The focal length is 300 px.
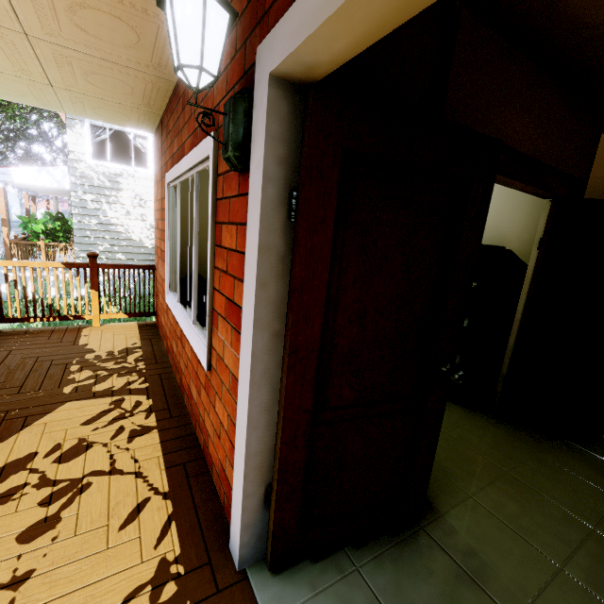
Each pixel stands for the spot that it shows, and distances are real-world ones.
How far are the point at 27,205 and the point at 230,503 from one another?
1588cm

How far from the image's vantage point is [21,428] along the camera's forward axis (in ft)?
7.39

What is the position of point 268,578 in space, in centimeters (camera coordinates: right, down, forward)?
(-16, 132, 144)

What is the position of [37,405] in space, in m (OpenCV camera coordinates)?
(-2.23, 0.87, 2.54)

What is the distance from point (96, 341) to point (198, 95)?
11.1ft

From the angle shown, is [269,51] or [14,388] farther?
[14,388]

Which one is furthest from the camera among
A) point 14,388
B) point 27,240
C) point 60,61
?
point 27,240

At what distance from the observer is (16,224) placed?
48875 millimetres

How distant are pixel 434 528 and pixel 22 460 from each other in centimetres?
264

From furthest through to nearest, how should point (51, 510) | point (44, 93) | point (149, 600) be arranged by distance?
point (44, 93), point (51, 510), point (149, 600)

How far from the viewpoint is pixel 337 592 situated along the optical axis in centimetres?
141

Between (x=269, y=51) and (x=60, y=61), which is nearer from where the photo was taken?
(x=269, y=51)

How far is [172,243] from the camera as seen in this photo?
337cm

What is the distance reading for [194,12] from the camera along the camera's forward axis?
1025mm

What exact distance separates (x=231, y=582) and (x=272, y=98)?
205 centimetres

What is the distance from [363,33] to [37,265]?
486 centimetres

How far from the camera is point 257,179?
111 cm

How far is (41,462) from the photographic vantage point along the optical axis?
77.5 inches

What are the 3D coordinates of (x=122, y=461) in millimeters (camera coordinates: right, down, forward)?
(-1214, 1080, 2039)

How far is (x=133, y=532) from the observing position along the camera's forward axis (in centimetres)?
159

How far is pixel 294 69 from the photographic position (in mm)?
961

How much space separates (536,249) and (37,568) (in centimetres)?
399

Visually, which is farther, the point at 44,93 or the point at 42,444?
the point at 44,93
